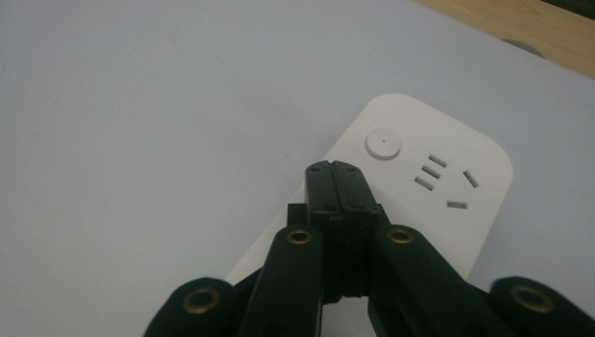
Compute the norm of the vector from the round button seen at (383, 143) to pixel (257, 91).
~8.9 cm

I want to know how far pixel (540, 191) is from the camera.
~15.4 cm

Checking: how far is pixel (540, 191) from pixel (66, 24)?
~30.8 cm

